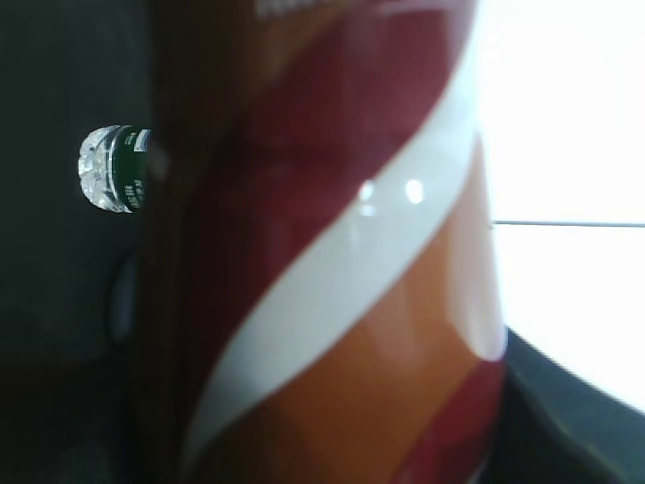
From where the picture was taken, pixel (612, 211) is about 49.2 cm away.
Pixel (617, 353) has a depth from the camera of 49.5 cm.
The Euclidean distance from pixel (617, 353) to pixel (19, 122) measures 53.5 cm.
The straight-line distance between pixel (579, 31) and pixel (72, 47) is 45.2 cm.
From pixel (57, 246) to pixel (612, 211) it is 48.6 cm.
